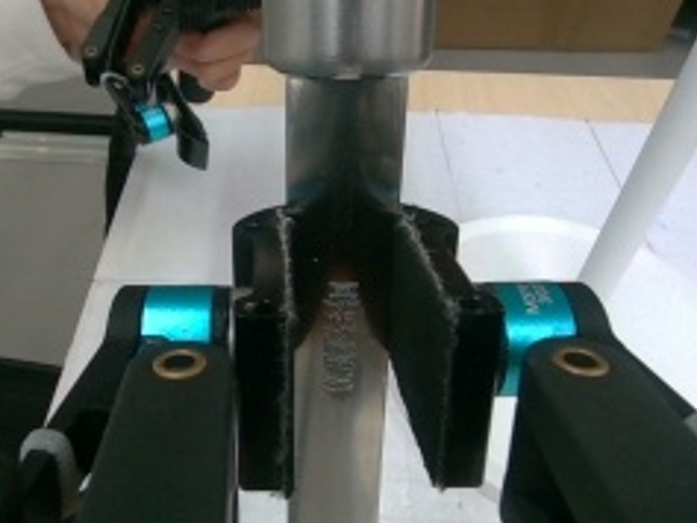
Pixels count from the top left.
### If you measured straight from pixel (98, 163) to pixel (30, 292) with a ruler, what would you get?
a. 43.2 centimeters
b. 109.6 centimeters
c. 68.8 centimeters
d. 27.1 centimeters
a. 43.2 centimeters

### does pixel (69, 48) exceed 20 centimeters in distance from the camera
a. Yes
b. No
a. Yes

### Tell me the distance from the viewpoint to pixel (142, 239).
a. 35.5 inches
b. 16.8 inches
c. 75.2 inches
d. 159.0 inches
b. 16.8 inches

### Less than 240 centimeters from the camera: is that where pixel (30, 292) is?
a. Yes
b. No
a. Yes

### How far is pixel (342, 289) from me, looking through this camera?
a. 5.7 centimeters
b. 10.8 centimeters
b. 10.8 centimeters

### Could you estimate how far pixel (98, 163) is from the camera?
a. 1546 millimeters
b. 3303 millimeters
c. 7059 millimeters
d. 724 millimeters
a. 1546 millimeters

